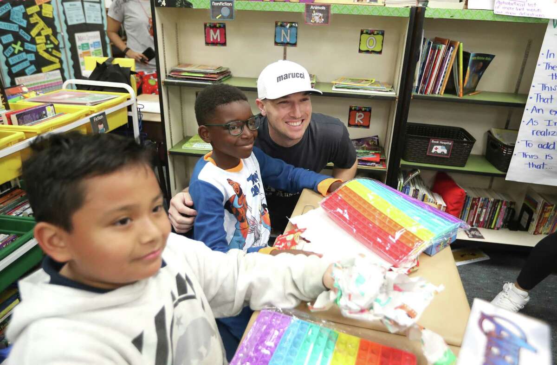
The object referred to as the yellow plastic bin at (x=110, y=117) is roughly 1.4 ft long.
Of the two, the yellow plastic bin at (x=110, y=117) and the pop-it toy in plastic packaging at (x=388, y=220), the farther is the yellow plastic bin.
